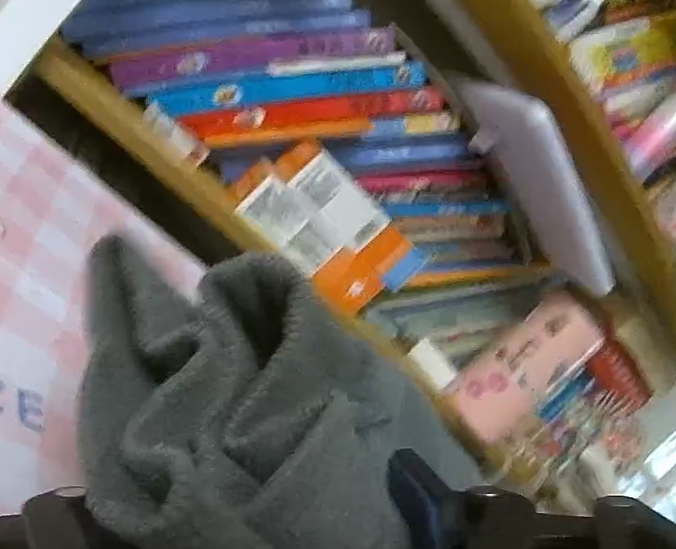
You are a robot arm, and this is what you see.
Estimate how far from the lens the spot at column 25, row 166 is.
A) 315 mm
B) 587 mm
A)

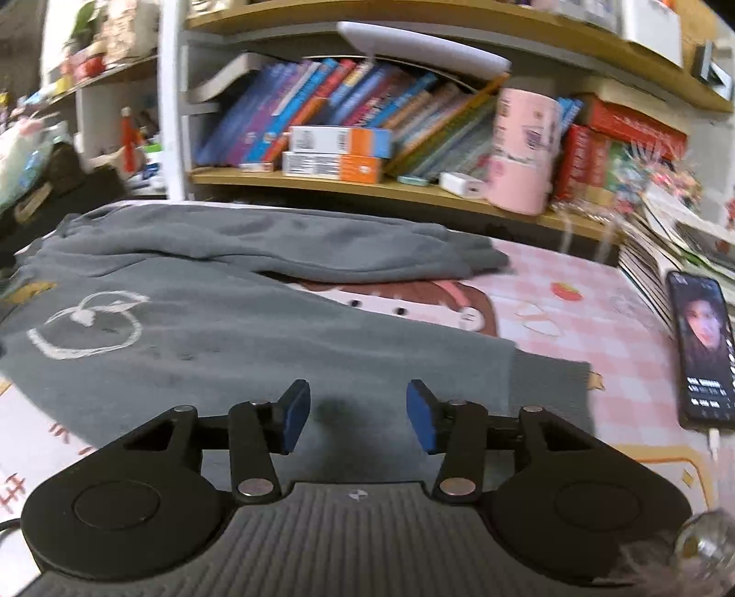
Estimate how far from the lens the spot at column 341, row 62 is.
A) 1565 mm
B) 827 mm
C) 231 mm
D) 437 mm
D)

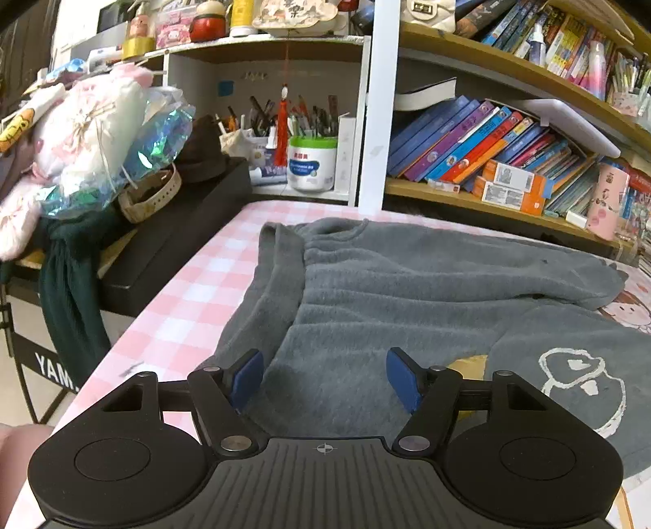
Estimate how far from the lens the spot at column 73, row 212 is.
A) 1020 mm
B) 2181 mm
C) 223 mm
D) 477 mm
C)

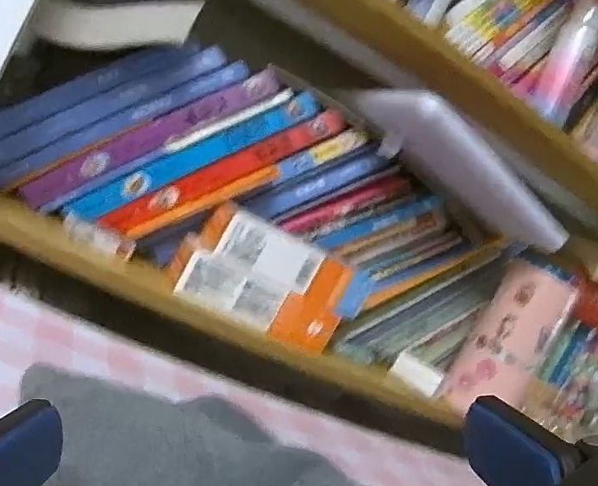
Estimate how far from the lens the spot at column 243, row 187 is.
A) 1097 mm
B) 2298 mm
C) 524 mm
C)

